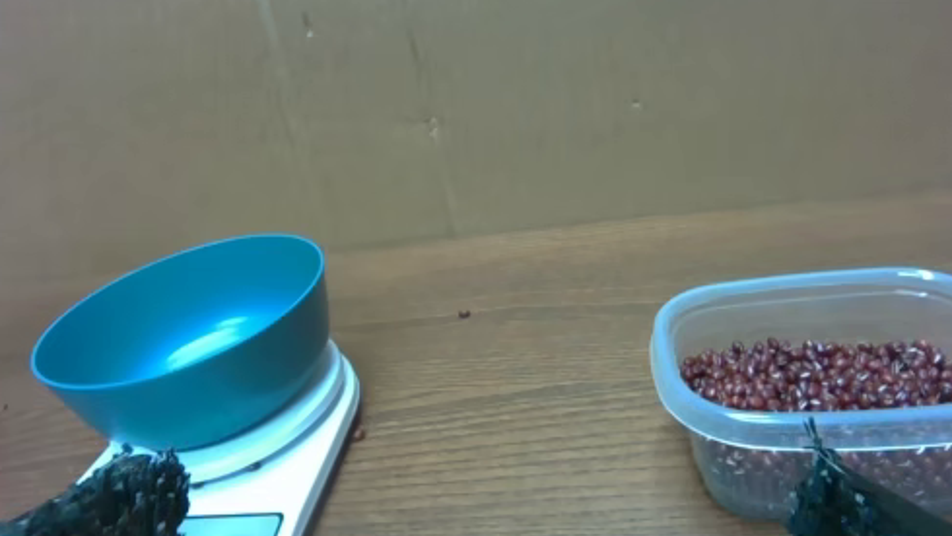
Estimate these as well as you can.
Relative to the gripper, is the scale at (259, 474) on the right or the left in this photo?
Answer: left
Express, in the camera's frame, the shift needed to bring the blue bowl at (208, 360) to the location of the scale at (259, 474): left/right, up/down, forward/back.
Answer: 1.2 cm to the right / 6.8 cm down / 3.4 cm forward
